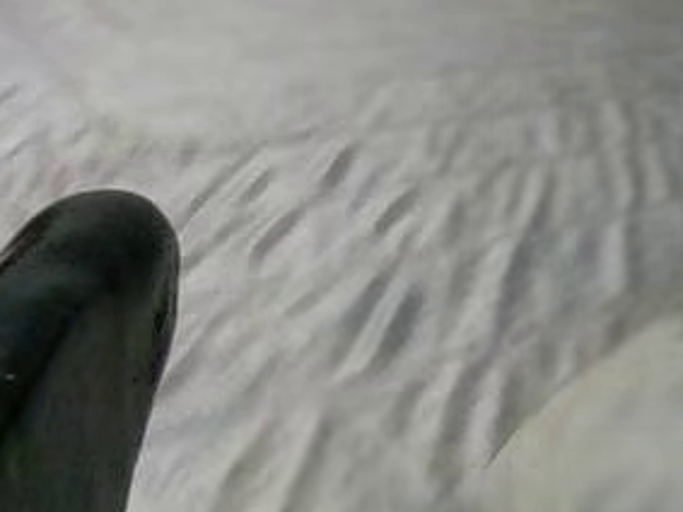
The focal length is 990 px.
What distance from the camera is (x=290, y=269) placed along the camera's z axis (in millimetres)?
588

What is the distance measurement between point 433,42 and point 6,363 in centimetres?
95.1

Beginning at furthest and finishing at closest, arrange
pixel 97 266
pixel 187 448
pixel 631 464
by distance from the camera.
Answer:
pixel 187 448, pixel 631 464, pixel 97 266

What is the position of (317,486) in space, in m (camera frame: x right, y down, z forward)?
(-0.010, 0.099, 0.434)

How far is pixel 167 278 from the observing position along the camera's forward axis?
105 millimetres

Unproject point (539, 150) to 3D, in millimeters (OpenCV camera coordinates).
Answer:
(156, -84, 761)

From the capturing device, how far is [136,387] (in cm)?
9.6

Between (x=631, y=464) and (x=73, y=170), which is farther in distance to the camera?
(x=73, y=170)

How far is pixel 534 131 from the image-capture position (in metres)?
0.794

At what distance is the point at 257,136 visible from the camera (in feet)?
2.481

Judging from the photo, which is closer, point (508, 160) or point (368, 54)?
point (508, 160)

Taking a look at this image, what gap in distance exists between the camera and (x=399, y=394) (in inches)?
19.32

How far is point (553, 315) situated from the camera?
56.0cm

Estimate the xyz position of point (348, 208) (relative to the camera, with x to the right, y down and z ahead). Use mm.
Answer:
(5, -33, 659)

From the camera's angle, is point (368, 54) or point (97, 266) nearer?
point (97, 266)

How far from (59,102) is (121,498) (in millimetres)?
747

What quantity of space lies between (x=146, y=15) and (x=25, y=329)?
38.64 inches

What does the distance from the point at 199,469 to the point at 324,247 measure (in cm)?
20.5

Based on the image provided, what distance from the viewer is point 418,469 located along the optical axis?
17.51 inches

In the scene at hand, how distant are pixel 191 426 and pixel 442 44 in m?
0.616

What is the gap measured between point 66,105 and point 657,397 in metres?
0.595

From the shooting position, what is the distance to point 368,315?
551mm

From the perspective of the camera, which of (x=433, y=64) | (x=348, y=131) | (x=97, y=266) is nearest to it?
(x=97, y=266)
